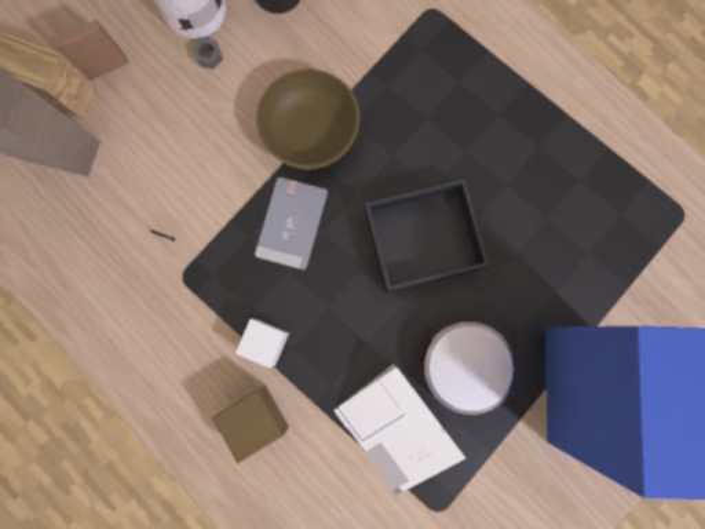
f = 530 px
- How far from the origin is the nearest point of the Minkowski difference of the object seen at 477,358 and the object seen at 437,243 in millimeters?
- approx. 46 millimetres
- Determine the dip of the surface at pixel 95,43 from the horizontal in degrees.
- approx. 90°
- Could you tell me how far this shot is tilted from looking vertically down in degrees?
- approx. 7°
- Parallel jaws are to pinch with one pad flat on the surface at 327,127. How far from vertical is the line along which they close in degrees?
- approx. 0°
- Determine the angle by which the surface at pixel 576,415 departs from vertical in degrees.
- approx. 0°
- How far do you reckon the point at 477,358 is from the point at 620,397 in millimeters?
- approx. 137 millimetres
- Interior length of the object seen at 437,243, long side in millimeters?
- approx. 93 millimetres
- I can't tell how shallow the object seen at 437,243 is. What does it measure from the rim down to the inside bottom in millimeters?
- approx. 29 millimetres
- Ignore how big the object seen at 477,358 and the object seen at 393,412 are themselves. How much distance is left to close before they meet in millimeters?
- approx. 12 millimetres
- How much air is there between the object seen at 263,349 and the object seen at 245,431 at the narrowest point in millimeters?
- approx. 21 millimetres
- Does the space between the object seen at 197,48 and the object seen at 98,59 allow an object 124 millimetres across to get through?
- no
